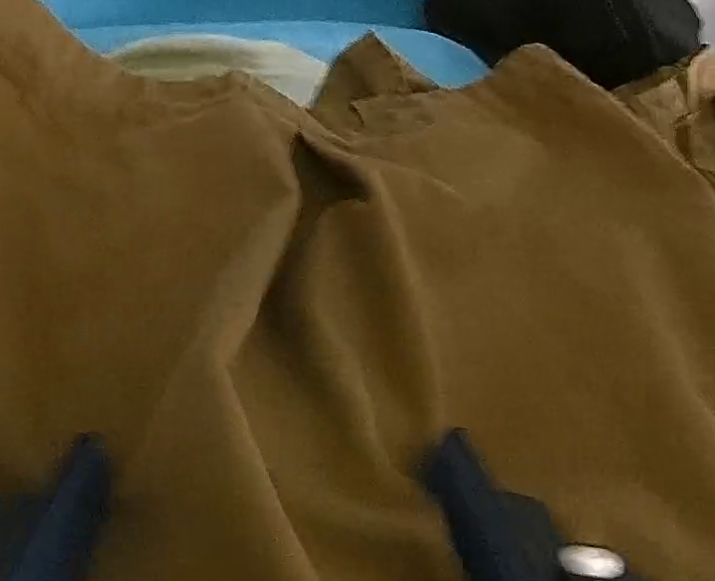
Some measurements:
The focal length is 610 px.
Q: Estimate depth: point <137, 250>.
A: 12 centimetres from the camera.
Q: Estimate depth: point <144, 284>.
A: 12 centimetres from the camera.
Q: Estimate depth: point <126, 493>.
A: 9 centimetres from the camera.
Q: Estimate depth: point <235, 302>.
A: 11 centimetres from the camera.
